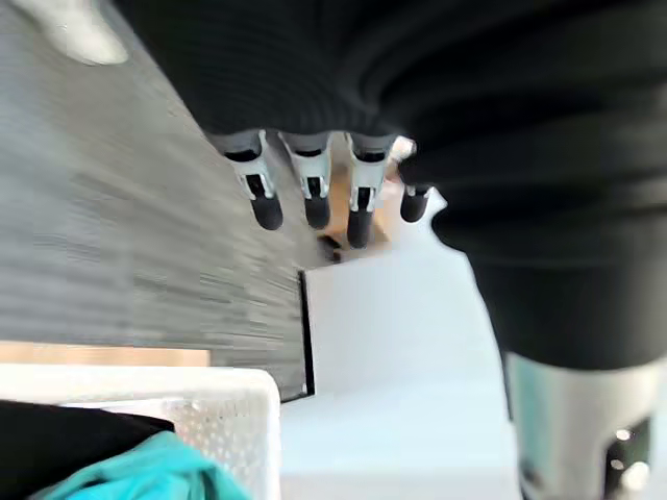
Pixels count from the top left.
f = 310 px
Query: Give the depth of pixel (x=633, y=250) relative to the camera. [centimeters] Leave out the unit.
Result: 6.6
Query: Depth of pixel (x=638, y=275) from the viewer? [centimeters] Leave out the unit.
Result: 7.0
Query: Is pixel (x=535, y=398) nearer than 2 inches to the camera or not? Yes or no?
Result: no
